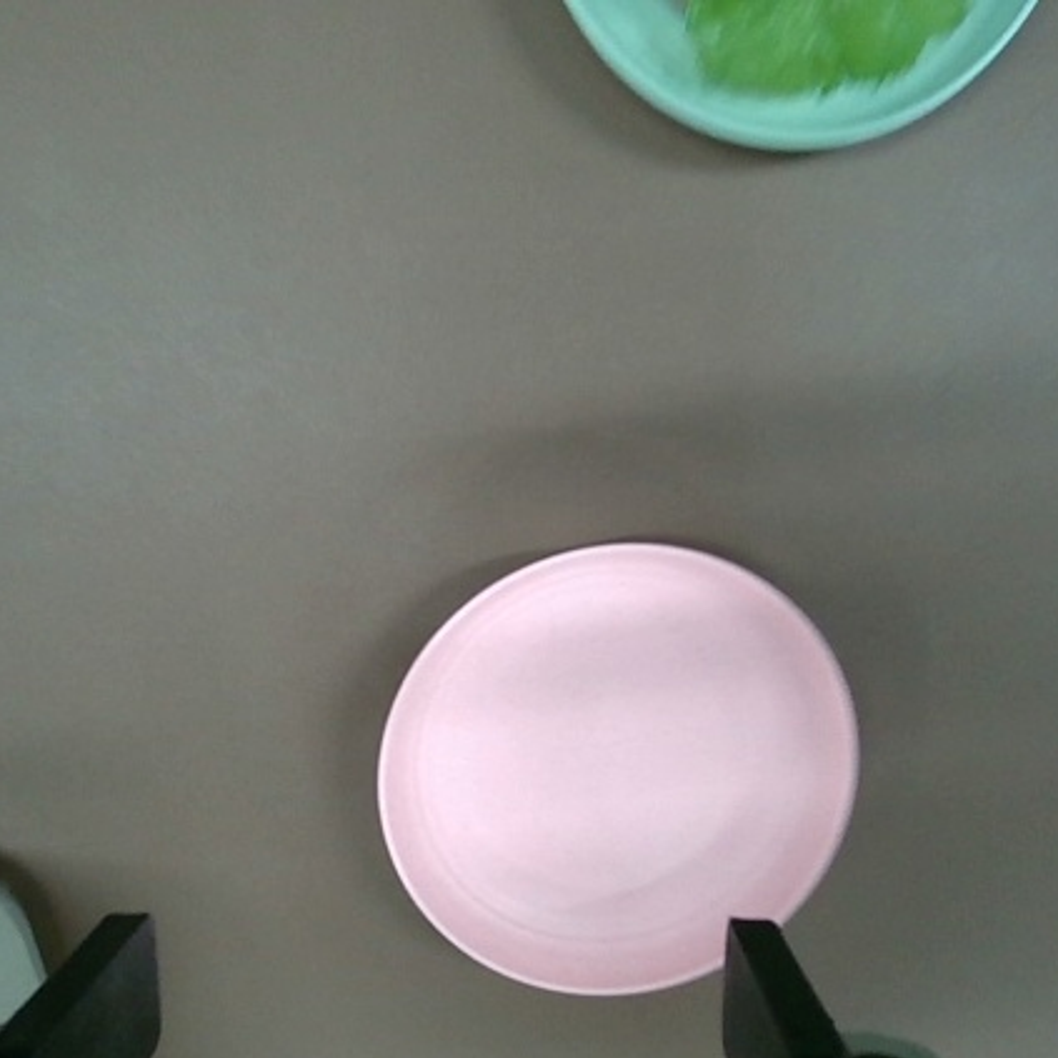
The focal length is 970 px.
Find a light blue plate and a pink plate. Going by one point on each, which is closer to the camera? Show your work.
Light blue plate: pixel (779, 118), depth ≈ 36.5 cm
Pink plate: pixel (624, 751), depth ≈ 42.1 cm
Comparison: 36.5 < 42.1
Closer to the camera: light blue plate
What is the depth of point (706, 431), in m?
0.397
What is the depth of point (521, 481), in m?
0.397
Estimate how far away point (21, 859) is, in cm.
41.9
